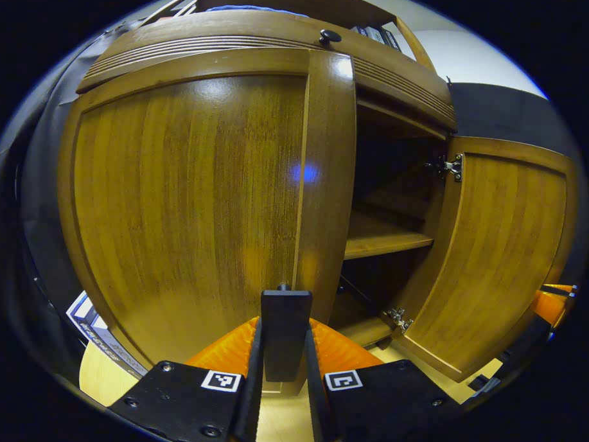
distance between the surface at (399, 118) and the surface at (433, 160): 133 mm.
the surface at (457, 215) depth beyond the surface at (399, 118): 40 mm.
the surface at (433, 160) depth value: 286 mm.
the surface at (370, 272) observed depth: 482 mm.
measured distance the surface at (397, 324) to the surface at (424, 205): 291 mm.
